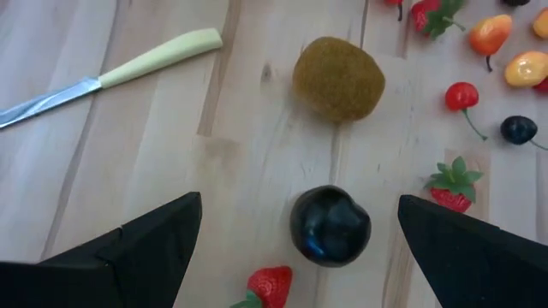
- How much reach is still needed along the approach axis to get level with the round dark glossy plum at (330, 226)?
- Estimated 5.8 centimetres.
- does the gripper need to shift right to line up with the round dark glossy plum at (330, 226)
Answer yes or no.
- Yes.
